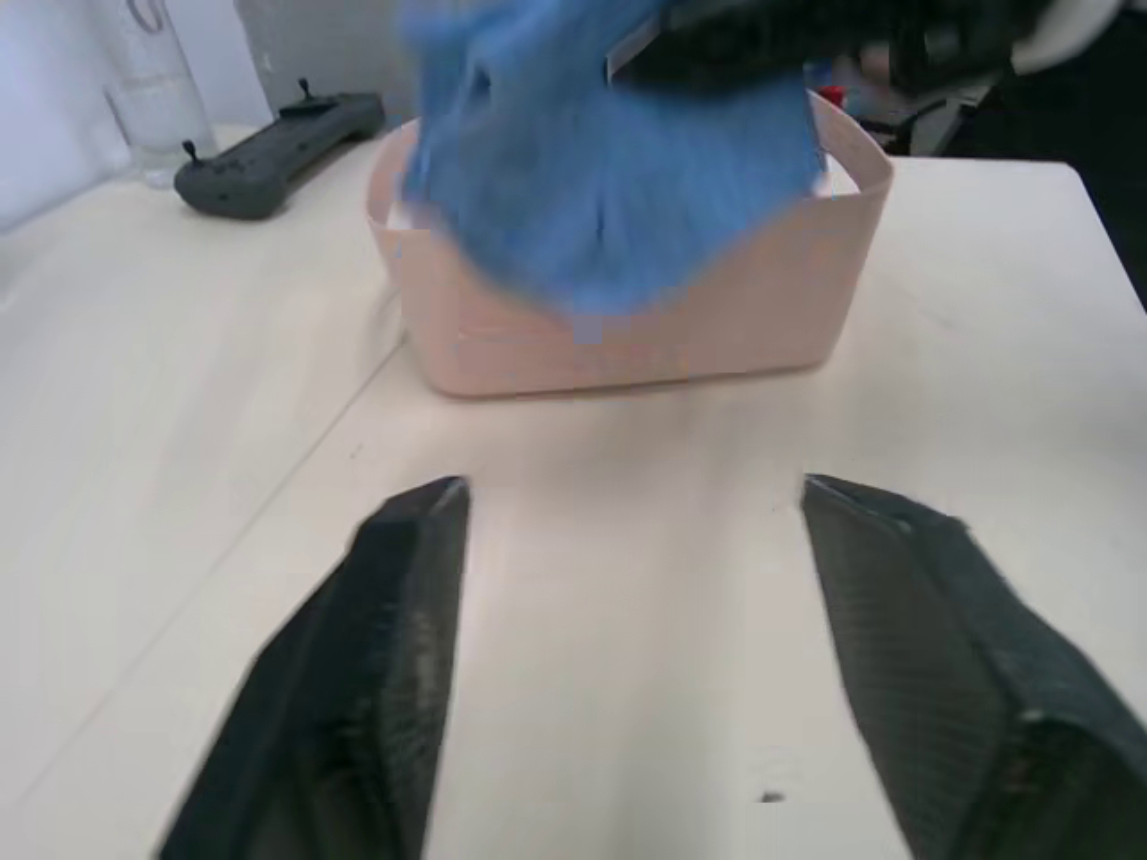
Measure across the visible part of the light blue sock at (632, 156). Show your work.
True size ≈ 12.9 cm
Endpoints: (413, 156), (819, 156)
Size in pixels = 819 − 413 = 406 px
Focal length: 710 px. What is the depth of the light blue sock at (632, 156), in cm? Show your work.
Depth = focal length × true size ÷ size in pixels = 710 × 12.9 ÷ 406 = 22.6 cm
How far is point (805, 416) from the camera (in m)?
0.34
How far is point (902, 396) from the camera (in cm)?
34.1
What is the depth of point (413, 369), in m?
0.40
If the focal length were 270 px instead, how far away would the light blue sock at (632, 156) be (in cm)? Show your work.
Depth = focal length × true size ÷ size in pixels = 270 × 12.9 ÷ 406 = 8.6 cm
